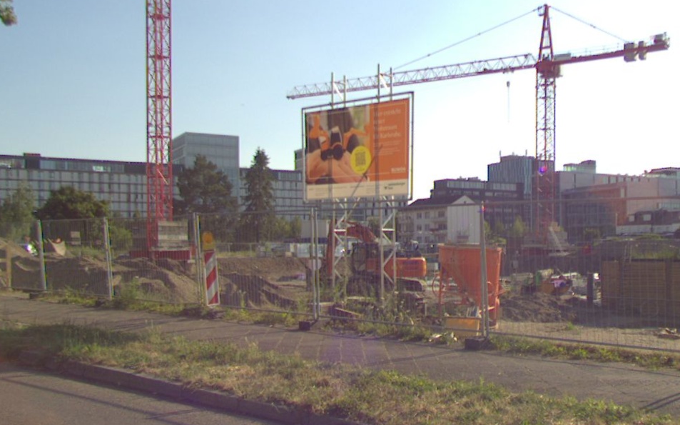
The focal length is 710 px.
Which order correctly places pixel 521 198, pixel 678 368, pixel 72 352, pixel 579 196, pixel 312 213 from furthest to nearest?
1. pixel 312 213
2. pixel 72 352
3. pixel 521 198
4. pixel 579 196
5. pixel 678 368

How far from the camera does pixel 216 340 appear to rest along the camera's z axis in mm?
10403

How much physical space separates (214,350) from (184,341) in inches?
49.9

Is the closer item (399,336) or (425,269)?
(399,336)

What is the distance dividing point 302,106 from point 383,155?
2.51m

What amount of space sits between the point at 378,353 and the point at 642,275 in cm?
3733

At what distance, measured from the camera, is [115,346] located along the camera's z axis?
34.3 feet

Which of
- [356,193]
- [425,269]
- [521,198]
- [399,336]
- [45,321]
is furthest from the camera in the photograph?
[425,269]

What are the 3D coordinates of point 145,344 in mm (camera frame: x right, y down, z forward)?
(-2755, 1842, 10431)

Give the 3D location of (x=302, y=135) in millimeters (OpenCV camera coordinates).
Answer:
(-798, -1672, 16259)

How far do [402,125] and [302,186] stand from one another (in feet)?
9.71

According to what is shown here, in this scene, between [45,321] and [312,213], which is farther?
[45,321]

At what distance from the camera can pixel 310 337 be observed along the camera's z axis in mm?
10966

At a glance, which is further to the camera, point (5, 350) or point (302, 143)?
point (302, 143)

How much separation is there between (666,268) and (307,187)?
32.1 m

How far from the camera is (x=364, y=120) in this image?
15.1 m

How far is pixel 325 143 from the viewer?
1577cm

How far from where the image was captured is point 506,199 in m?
9.39

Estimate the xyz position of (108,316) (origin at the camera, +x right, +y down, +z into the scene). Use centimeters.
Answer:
(-457, 201, 1462)

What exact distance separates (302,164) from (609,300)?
110 ft

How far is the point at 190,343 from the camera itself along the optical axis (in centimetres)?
1038

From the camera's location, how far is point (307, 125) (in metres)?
16.1

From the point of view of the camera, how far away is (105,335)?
11374mm
